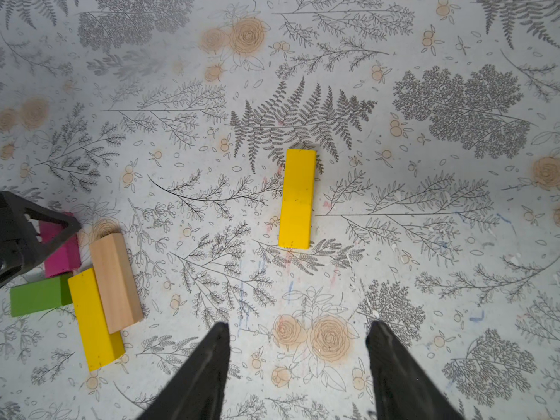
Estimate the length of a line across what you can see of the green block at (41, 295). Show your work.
True size ≈ 2.9 cm
Endpoints: (37, 281), (45, 309)
Size in pixels = √((45 - 37)² + (309 - 281)²) = 29 px
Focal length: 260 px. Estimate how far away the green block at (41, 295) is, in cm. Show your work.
Depth = focal length · true size / size in pixels = 260 · 2.9 / 29 = 26.0 cm
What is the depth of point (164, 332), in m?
0.268
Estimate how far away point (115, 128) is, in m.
0.305
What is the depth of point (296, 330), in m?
0.252
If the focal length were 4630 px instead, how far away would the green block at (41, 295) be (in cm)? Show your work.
Depth = focal length · true size / size in pixels = 4630 · 2.9 / 29 = 463.0 cm
